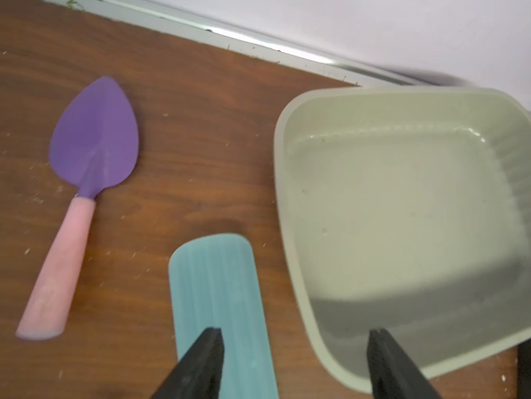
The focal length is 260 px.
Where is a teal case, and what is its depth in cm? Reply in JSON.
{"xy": [216, 296], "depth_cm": 23.8}
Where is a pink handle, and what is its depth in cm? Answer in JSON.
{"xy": [48, 307], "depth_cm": 19.1}
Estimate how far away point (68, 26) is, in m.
0.29
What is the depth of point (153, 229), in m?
0.26
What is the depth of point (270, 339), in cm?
25.4
